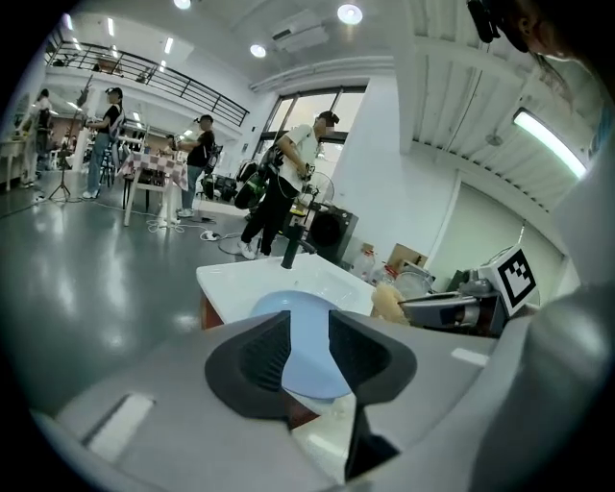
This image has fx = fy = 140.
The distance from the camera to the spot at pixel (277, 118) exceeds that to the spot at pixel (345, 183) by one hundred twenty-one centimetres.
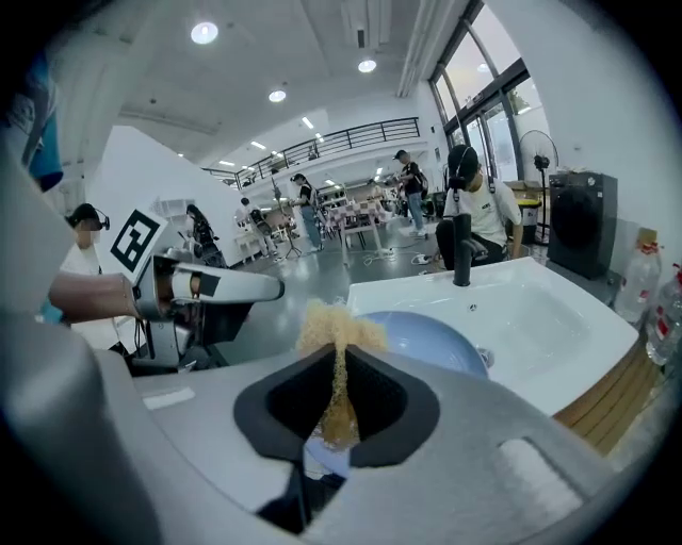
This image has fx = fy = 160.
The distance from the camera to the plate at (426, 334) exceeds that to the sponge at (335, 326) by eleven centimetres.
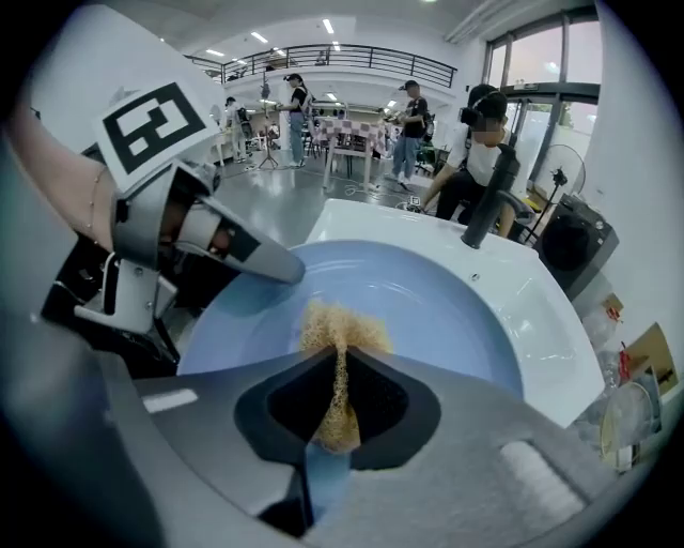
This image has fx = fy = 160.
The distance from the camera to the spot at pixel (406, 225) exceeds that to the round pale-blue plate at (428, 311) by fourteen centimetres.
